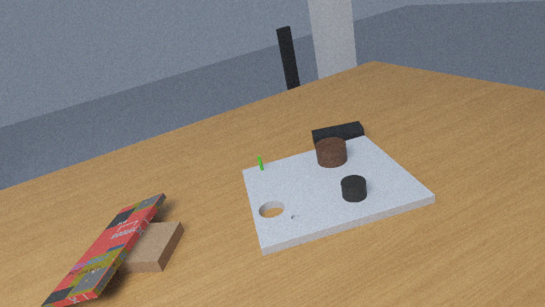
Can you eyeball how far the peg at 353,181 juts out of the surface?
around 21 mm

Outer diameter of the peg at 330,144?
around 47 mm

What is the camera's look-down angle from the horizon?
around 28°

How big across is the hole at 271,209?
around 36 mm

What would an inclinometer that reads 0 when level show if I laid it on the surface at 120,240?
around 16°

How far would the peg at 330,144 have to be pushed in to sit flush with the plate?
around 28 mm

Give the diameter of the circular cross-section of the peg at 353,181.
around 32 mm

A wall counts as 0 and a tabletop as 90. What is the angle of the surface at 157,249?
around 89°

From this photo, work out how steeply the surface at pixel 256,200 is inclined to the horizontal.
around 0°

